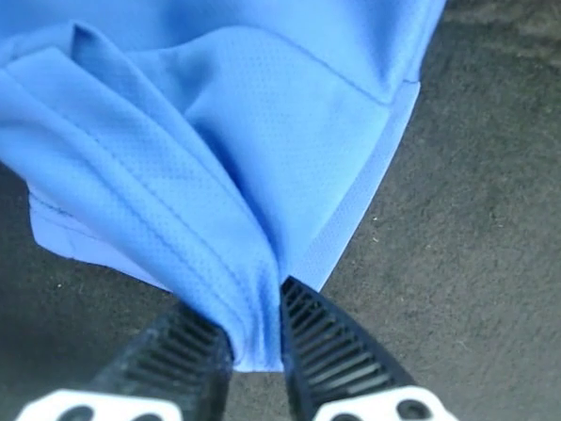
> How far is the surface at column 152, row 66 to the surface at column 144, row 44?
8 mm
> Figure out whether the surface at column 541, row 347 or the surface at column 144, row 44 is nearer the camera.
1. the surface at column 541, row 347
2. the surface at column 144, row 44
2
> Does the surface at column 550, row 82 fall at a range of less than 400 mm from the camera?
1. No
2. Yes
2
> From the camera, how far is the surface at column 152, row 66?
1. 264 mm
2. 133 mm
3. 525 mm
2
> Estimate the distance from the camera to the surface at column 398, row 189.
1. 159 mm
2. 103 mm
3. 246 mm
1
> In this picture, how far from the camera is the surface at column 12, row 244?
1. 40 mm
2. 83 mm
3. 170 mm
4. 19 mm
3
